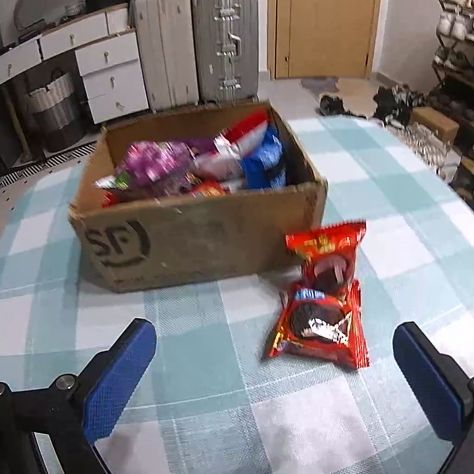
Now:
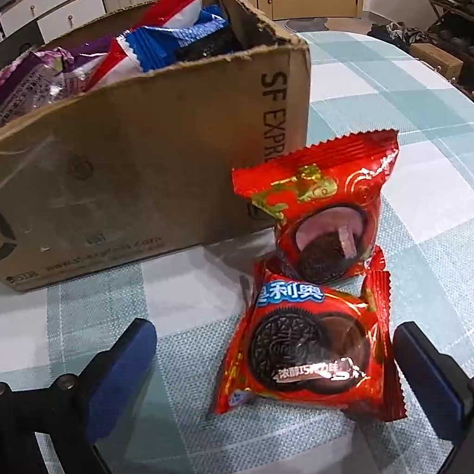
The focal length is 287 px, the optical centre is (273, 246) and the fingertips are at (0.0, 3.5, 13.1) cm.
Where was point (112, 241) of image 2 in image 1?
[208, 265]
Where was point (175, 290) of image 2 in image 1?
[241, 297]
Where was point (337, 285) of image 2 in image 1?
[333, 294]
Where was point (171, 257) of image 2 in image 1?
[236, 279]
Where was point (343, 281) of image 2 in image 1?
[336, 293]
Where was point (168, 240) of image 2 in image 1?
[238, 268]
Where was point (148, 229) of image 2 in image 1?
[232, 261]
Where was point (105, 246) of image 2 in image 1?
[202, 267]
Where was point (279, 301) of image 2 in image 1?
[304, 298]
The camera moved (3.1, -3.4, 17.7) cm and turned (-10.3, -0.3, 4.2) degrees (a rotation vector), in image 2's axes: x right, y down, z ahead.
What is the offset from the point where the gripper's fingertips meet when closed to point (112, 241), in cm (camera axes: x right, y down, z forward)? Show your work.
Match in image 1: (208, 265)
Lens distortion: too large to triangulate
Depth ≈ 13.8 cm
Right of the camera ≈ -8.7 cm
Down from the camera ≈ -0.3 cm
From the fingertips = (right, down, depth) − fingertips = (-8.7, -0.3, 13.8) − (0.0, 3.5, 13.1) = (-8.7, -3.8, 0.7) cm
Would the fingertips close on that exact spot? no
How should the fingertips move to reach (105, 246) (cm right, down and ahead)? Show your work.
Match in image 1: (202, 267)
Lens distortion: too large to triangulate
Depth ≈ 13.9 cm
Right of the camera ≈ -9.3 cm
Down from the camera ≈ 0.0 cm
From the fingertips = (right, down, depth) − fingertips = (-9.3, 0.0, 13.9) − (0.0, 3.5, 13.1) = (-9.3, -3.5, 0.8) cm
Would the fingertips close on that exact spot? no
